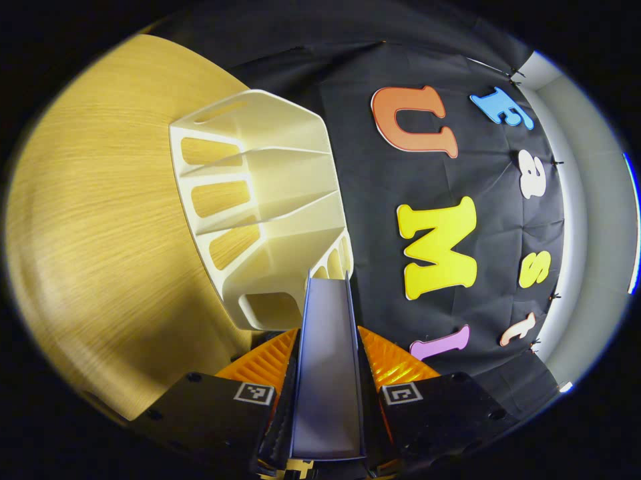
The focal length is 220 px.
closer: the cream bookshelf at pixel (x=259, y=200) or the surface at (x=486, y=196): the cream bookshelf at pixel (x=259, y=200)
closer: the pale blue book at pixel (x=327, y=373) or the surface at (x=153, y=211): the pale blue book at pixel (x=327, y=373)
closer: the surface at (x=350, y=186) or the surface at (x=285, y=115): the surface at (x=285, y=115)
